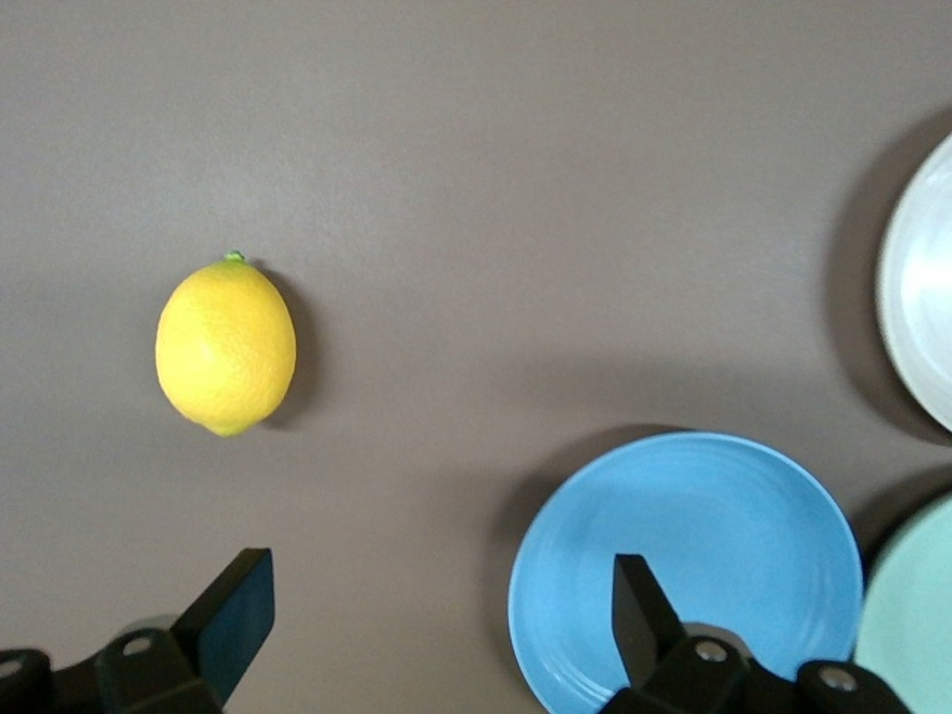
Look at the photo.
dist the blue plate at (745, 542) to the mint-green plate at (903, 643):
0.114 metres
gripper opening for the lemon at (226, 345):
0.062 metres
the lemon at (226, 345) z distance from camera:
0.247 metres
